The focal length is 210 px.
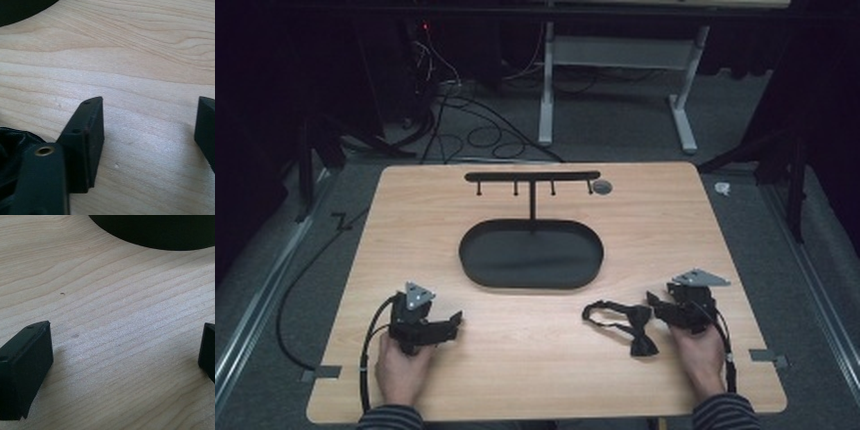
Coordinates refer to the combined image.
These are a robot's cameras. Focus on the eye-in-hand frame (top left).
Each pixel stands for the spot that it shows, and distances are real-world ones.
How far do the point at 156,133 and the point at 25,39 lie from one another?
11.0cm

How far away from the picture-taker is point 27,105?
0.414 ft

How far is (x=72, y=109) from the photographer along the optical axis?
0.12m

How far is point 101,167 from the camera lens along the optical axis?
104 mm

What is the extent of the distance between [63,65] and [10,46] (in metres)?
0.04

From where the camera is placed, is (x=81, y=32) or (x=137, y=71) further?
(x=81, y=32)

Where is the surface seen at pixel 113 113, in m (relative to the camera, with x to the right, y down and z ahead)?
(0.003, 0.003, 0.117)

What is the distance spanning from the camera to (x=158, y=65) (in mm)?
130

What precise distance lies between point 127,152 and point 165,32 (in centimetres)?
8.9

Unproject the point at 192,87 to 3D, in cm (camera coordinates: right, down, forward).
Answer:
(5.0, -1.2, 12.0)

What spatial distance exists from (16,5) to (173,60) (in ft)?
0.37

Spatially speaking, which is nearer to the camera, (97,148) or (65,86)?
(97,148)

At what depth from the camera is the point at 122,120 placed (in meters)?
0.12

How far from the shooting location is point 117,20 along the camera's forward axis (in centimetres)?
15.4

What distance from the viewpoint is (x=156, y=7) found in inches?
6.20

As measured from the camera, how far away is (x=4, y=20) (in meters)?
0.16

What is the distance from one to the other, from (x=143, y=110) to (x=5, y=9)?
117mm

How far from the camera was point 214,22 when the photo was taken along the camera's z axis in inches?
5.70

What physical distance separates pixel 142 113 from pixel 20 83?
7.5 centimetres

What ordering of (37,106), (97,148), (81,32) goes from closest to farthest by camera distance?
(97,148) < (37,106) < (81,32)

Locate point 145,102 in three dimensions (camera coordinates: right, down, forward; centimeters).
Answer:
(2.2, -0.3, 11.9)

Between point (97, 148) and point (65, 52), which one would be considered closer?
point (97, 148)

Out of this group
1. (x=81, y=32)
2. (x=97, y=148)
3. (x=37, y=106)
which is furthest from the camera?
(x=81, y=32)
